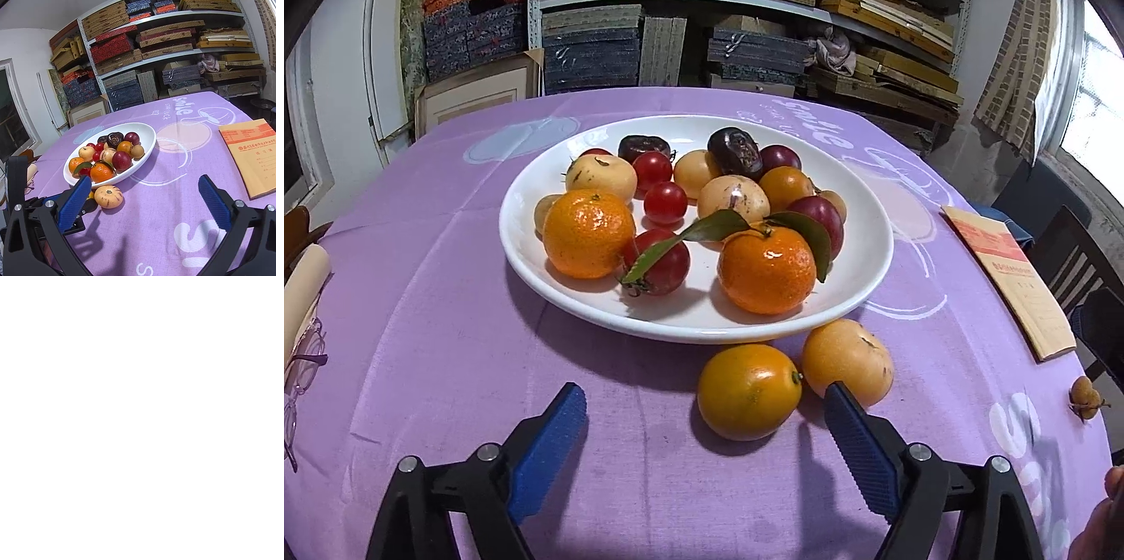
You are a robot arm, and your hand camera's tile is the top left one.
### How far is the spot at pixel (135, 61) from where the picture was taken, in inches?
The depth is 46.4 in.

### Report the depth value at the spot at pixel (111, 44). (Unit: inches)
The spot at pixel (111, 44) sits about 41.2 in away.

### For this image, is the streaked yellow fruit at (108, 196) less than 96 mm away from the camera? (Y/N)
N

